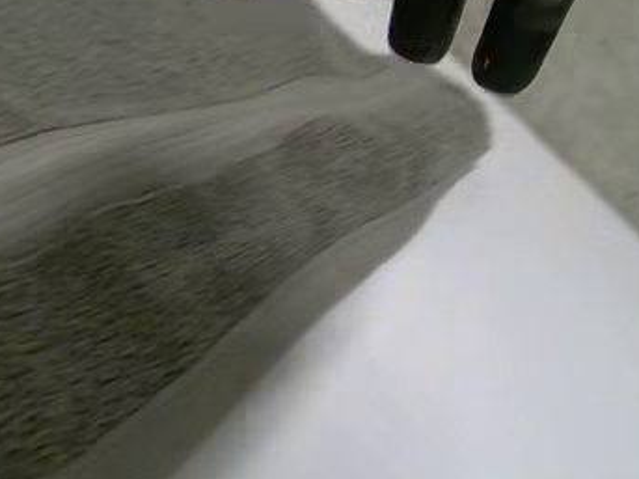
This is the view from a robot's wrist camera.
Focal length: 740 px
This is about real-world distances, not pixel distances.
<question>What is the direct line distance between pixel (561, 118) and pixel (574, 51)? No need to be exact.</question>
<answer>Approximately 2 inches</answer>
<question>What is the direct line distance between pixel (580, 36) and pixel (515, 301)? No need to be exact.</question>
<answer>Approximately 11 inches</answer>
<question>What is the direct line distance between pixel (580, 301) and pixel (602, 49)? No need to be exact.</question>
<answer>Approximately 9 inches</answer>
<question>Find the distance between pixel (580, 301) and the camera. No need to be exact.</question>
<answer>Approximately 19 inches</answer>
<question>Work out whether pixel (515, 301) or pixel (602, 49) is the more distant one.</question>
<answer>Pixel (602, 49)</answer>
